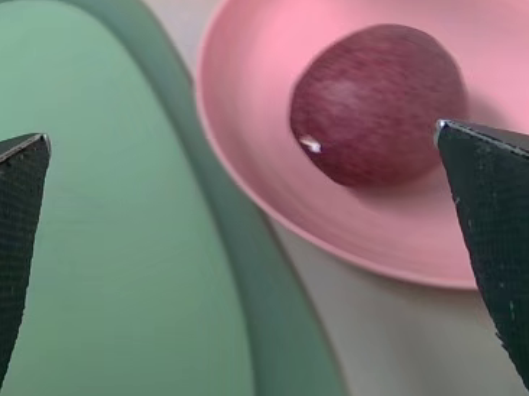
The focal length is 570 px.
> Jaw opening for the fruit located at x=367, y=104?
64 mm
